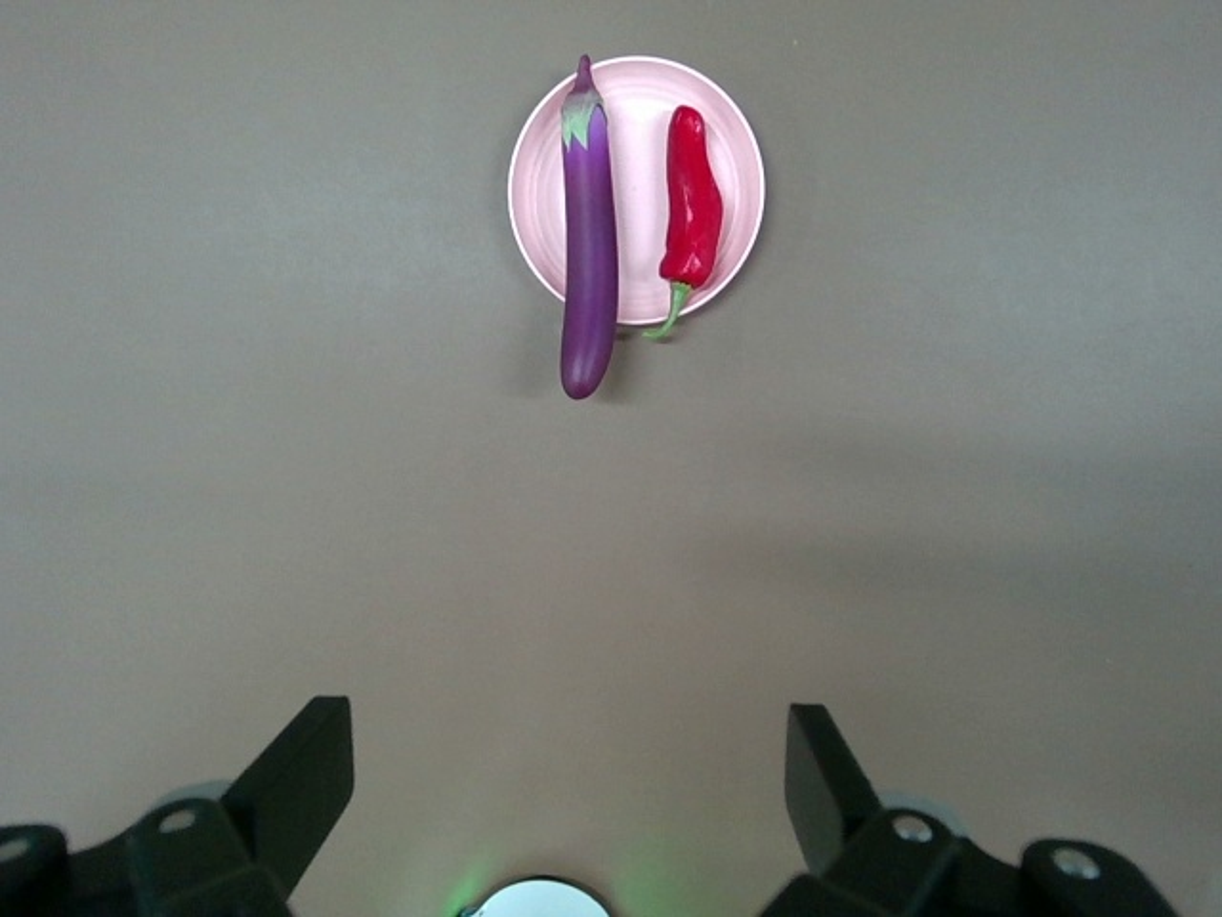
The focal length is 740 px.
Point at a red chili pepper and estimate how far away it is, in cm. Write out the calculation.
Location: (694, 230)
Endpoints: (680, 309), (702, 117)
Size in pixels = sqrt((702 - 680)**2 + (309 - 117)**2) = 193 px
Physical size ~ 14.2 cm
Distance = focal length * physical size / size in pixels = 740 * 14.2 / 193 = 54.4 cm
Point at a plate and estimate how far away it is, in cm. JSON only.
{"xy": [642, 90], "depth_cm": 56.7}
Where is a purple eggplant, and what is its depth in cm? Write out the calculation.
Location: (592, 268)
Endpoints: (588, 394), (591, 73)
Size in pixels = sqrt((591 - 588)**2 + (394 - 73)**2) = 321 px
Physical size ~ 23.7 cm
Distance = focal length * physical size / size in pixels = 740 * 23.7 / 321 = 54.6 cm
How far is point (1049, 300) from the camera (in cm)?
59.4
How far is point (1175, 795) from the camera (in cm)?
66.7
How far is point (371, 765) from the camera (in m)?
0.69
